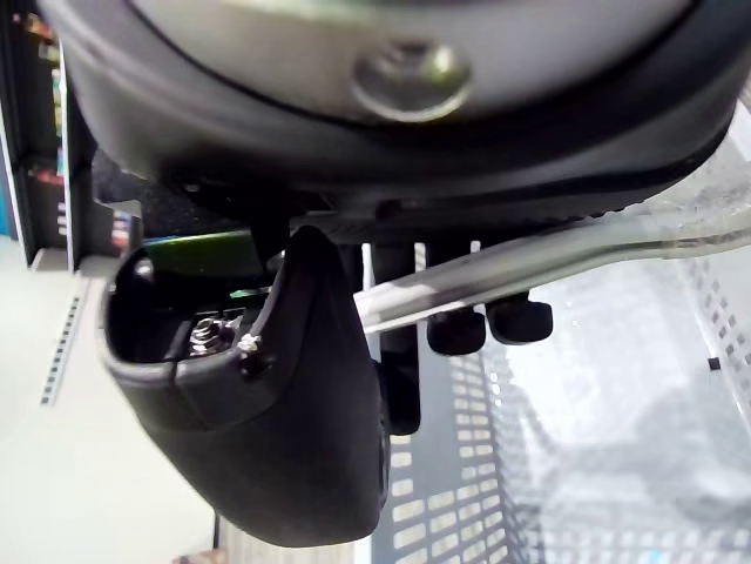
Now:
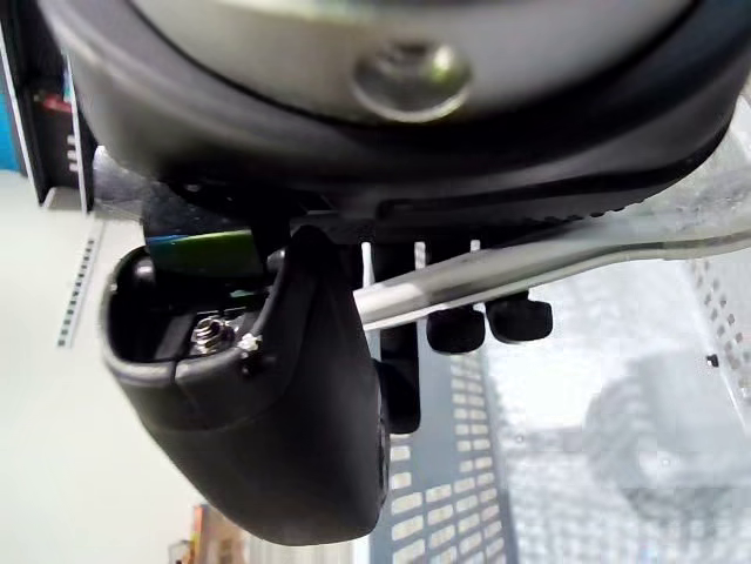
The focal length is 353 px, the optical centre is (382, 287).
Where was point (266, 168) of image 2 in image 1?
on the gripper
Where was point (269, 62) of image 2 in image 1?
on the gripper
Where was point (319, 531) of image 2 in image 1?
on the gripper
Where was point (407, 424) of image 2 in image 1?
on the gripper
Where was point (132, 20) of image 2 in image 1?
on the gripper
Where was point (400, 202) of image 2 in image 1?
on the gripper
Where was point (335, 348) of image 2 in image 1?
on the gripper
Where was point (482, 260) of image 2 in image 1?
moved
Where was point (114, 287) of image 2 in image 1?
on the gripper
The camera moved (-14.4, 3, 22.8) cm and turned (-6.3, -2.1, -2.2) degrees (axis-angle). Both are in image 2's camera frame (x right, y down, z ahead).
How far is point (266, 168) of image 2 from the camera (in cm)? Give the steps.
Match in image 1: it moves with the camera, so can't triangulate
Estimated depth: about 5.1 cm
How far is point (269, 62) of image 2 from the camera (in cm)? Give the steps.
Match in image 1: it moves with the camera, so can't triangulate
Estimated depth: about 4.2 cm
